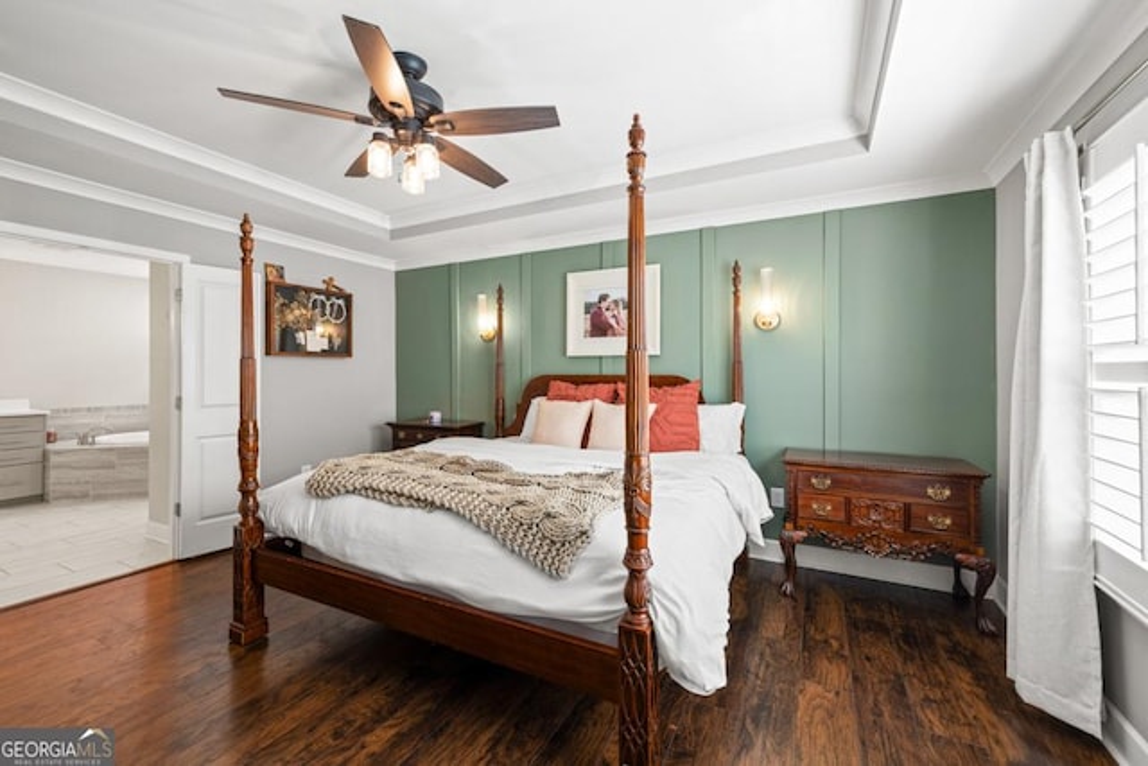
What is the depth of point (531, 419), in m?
3.92
